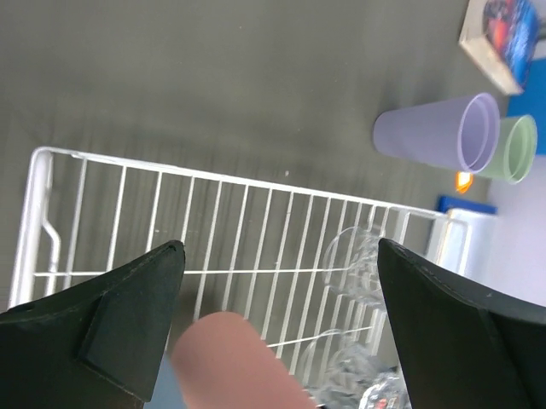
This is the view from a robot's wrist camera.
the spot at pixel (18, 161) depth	0.24 m
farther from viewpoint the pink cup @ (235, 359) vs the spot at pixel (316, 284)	The spot at pixel (316, 284)
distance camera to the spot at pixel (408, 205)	0.53 m
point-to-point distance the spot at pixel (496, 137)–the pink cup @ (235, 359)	0.38 m
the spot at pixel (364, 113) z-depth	0.44 m
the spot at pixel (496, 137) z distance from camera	0.39 m
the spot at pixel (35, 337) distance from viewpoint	0.06 m
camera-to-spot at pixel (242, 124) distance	0.34 m
